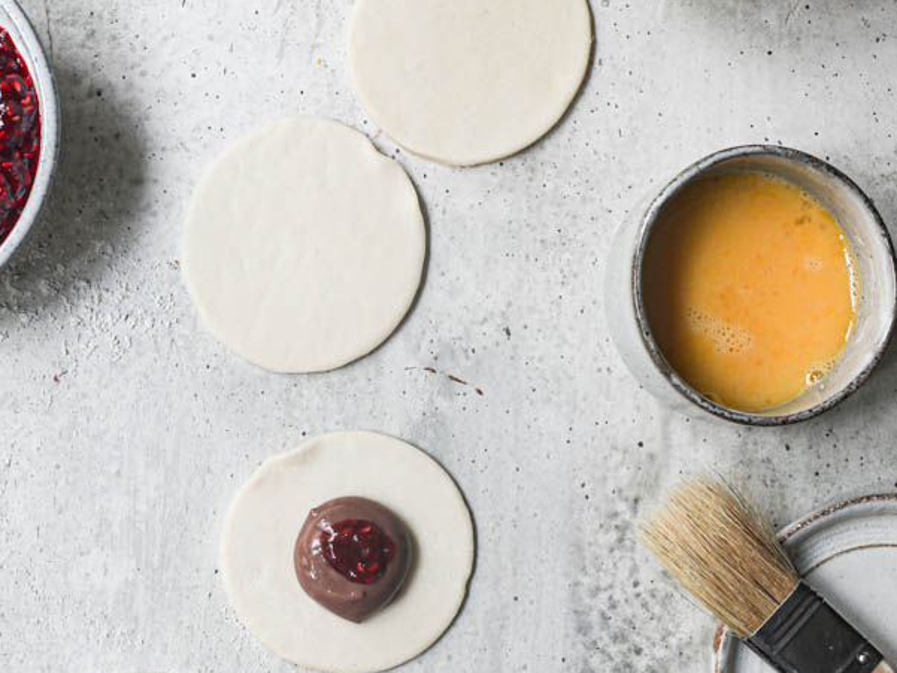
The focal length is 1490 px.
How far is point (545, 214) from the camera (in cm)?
43.4
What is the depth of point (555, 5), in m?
0.429
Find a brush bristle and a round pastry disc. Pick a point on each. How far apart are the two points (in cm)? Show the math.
Brush bristle: at (720, 551), depth ~ 41.0 cm
Round pastry disc: at (303, 245), depth ~ 42.6 cm
Gap across the image ~ 14.3 cm
Depth gap = 42.6 - 41.0 = 1.6 cm
Straight-line distance = sqrt(gap across the image**2 + depth gap**2) = sqrt(14.3**2 + 1.6**2) = 14.4 cm
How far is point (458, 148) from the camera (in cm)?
42.7
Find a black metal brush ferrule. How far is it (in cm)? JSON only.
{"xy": [815, 648], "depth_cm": 40.6}
